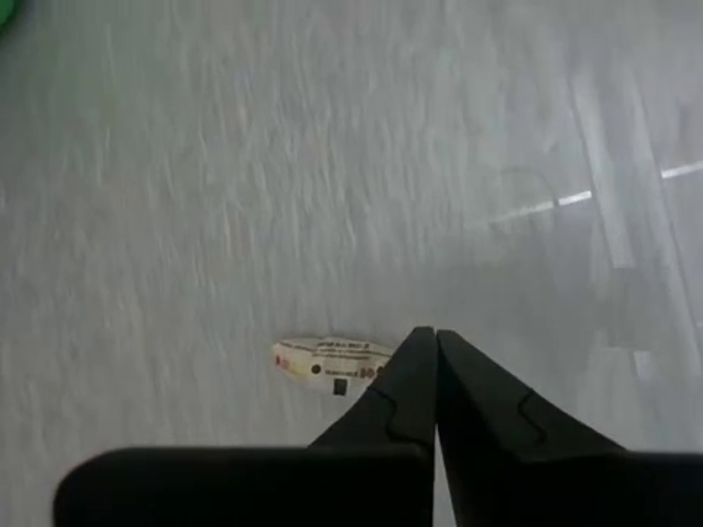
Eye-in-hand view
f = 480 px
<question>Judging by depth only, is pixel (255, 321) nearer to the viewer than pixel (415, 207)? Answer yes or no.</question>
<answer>No</answer>
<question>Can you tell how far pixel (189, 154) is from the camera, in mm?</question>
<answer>279 millimeters</answer>
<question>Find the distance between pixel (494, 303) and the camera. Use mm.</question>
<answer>219 millimeters</answer>
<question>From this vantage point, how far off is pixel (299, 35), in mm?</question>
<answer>252 millimeters</answer>
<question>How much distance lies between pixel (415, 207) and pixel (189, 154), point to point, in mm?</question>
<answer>136 millimeters</answer>
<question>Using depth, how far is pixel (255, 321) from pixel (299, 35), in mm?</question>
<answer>154 millimeters</answer>
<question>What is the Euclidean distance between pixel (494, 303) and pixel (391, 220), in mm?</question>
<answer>64 millimeters</answer>
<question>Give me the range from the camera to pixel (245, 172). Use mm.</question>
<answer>266 millimeters</answer>
